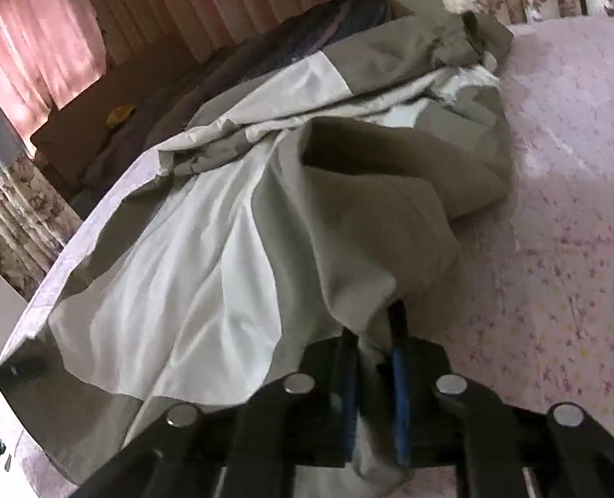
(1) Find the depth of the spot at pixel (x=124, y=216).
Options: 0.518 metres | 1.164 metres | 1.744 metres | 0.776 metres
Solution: 0.518 metres
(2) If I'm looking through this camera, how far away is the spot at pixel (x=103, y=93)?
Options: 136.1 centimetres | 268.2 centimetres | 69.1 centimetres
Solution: 268.2 centimetres
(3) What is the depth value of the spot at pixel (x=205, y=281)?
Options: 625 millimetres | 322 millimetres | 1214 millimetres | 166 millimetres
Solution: 322 millimetres
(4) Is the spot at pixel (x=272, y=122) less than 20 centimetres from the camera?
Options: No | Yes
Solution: No
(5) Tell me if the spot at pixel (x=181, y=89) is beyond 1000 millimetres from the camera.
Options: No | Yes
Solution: Yes
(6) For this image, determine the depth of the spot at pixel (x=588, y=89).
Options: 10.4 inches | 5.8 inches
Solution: 10.4 inches
